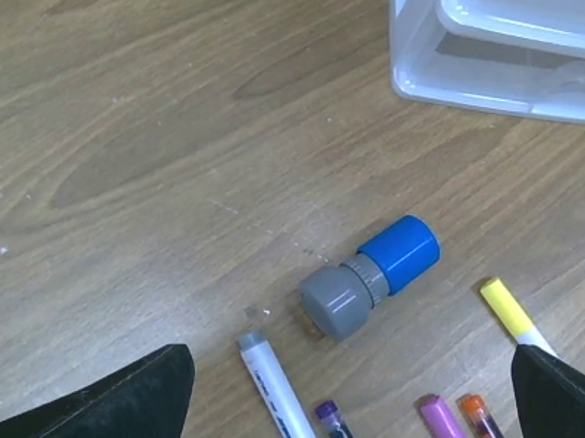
Moving straight along its axis, the tool tip reaches the level of the pen near x=274, y=388 after five centimetres.
The lateral offset of the pen near x=274, y=388 from the gripper fingertips is four centimetres to the left.
